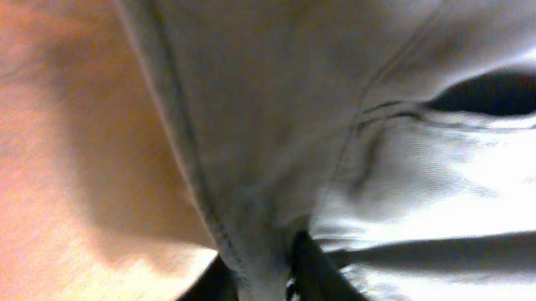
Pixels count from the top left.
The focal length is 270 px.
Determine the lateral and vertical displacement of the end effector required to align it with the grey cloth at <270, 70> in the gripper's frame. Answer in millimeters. 1 millimeter right / 57 millimeters up.
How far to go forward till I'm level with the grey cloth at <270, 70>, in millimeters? 21 millimeters forward.
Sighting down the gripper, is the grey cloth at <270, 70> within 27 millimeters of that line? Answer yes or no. No
